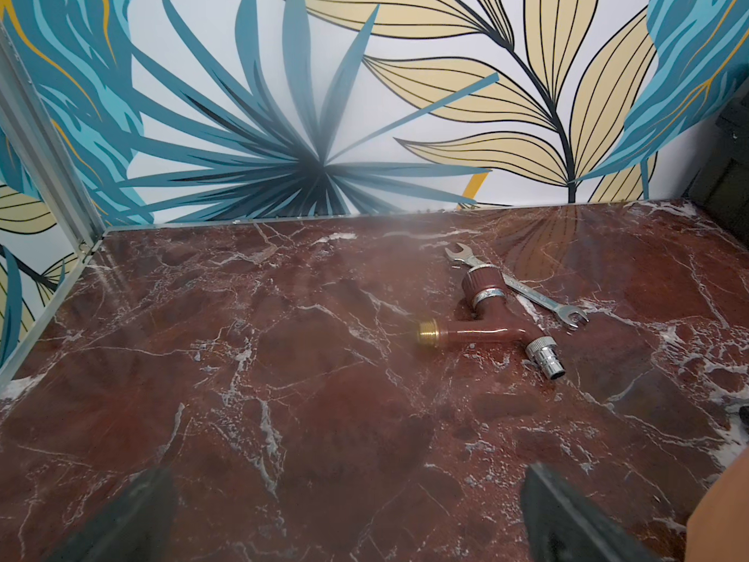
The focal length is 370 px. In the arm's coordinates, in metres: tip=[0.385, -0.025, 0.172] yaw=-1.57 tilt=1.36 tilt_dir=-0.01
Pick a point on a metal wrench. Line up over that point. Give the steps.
Metal wrench: pixel (464, 257)
Spot straight below the gripper: below the image
Gap right in the image ≈ 0.135 m
Gap up in the image ≈ 0.281 m
Image right, in the arm's axes = (cos(yaw), sin(yaw)) = (cos(-1.57), sin(-1.57)) = (0.001, -1.000)
Image up, in the arm's axes = (-sin(yaw), cos(yaw)) = (1.000, 0.001)
Move = gap right × image right + gap up × image up = 0.135 × (0.001, -1.000) + 0.281 × (1.000, 0.001) = (0.281, -0.135) m
New position = tip + move = (0.385, -0.025) + (0.281, -0.135) = (0.666, -0.160) m
Distance to move = √(0.281² + (-0.135)²) = 0.312 m
Lined up already (within 0.02 m)? 0.312 ≥ 0.02, so no
